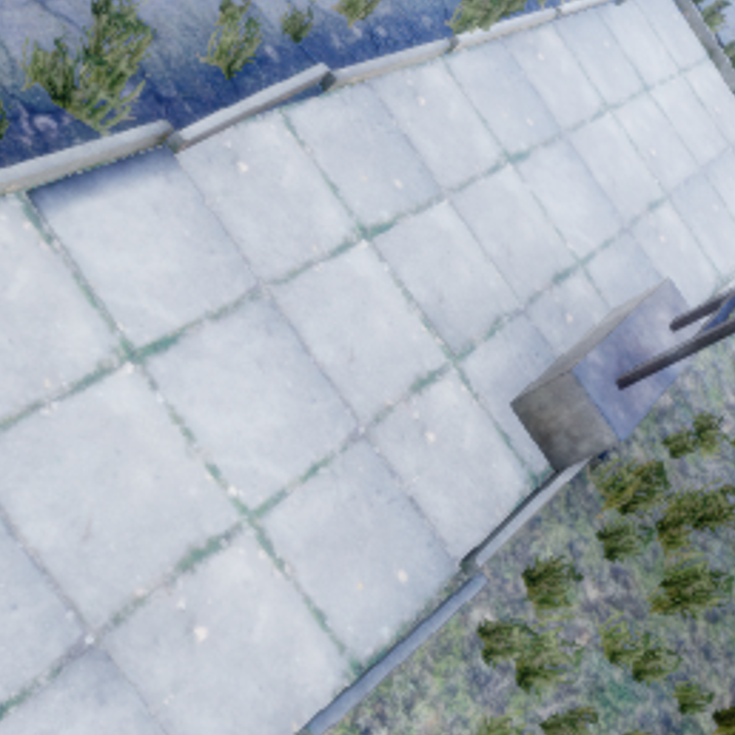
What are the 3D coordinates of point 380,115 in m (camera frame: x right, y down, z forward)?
(0.10, -1.80, 6.66)

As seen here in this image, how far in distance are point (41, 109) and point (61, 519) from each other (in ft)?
7.35

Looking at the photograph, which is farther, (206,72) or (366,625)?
(206,72)

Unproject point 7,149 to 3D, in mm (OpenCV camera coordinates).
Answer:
(-1811, -1086, 4698)

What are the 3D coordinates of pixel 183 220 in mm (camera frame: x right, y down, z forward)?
(-1015, -803, 5130)

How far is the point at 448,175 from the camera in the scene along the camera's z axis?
6.86 meters

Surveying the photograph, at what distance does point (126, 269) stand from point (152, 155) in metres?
0.78

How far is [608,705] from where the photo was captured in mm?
5567

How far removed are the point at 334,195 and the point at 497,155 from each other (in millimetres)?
1919

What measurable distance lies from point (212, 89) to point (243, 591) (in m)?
3.12

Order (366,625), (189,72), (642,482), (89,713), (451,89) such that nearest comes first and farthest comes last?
(89,713) → (366,625) → (189,72) → (642,482) → (451,89)

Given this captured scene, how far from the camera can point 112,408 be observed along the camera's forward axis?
4430mm

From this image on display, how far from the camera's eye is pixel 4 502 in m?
3.94

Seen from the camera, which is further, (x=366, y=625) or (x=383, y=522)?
(x=383, y=522)

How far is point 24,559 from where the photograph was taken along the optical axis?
389 cm

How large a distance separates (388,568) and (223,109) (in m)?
2.86

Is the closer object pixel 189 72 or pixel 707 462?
pixel 189 72

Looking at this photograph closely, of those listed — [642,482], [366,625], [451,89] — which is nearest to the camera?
[366,625]

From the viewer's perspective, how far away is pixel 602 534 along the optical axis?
6.08 meters

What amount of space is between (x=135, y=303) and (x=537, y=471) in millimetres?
2880

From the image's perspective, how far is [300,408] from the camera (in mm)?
5110

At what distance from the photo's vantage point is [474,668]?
5.07 m

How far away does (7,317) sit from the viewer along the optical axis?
431cm
